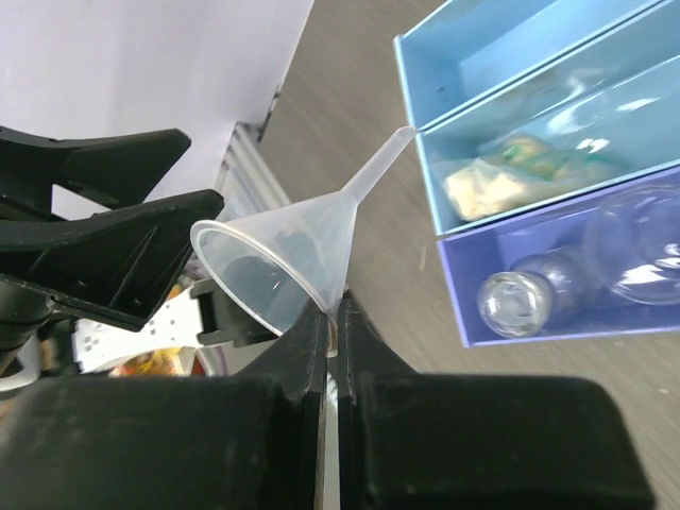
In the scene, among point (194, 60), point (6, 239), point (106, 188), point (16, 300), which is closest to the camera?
point (6, 239)

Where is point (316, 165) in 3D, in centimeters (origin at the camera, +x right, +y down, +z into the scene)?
(-3.1, -10.8, 50.3)

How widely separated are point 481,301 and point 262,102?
517 millimetres

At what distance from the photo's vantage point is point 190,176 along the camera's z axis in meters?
0.678

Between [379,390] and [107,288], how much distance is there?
0.227 meters

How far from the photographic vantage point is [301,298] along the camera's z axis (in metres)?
0.162

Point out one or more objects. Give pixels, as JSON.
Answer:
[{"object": "funnel", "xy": [303, 255]}]

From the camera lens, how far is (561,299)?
23.7cm

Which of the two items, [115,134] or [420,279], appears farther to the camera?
[115,134]

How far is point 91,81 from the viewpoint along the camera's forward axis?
50.0cm

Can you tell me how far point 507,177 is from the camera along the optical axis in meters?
0.248

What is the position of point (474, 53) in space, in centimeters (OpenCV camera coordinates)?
(10.7, -16.1, 33.2)

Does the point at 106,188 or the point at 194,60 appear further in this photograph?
the point at 194,60

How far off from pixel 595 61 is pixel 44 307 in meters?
0.334

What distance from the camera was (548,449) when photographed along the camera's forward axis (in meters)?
0.030

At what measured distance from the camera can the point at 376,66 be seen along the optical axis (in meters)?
0.418

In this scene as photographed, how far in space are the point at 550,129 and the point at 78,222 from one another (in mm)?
299

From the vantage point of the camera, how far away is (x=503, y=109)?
10.63 inches
